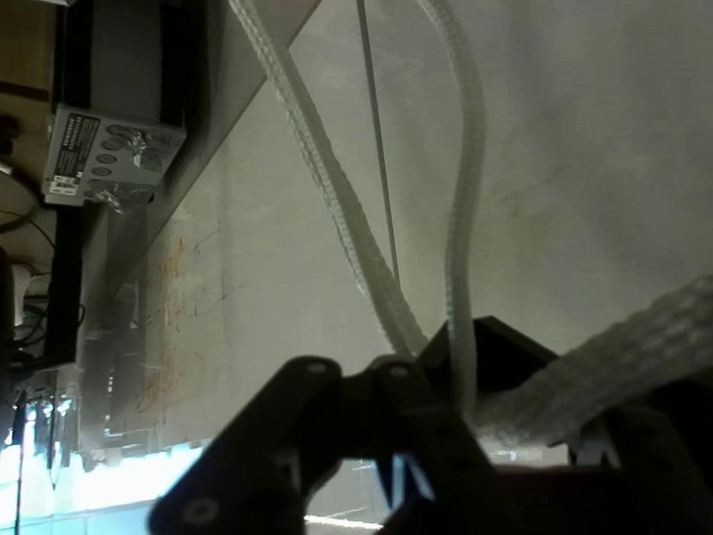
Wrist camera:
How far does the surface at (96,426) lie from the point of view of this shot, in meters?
Around 1.231 m.

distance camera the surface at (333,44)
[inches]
Around 17.2 in.

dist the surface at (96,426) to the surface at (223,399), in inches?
Around 31.6 in.

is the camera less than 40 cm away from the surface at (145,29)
No.

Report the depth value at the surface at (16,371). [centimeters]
Around 110.2 cm.

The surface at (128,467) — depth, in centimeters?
Around 93.8 cm.

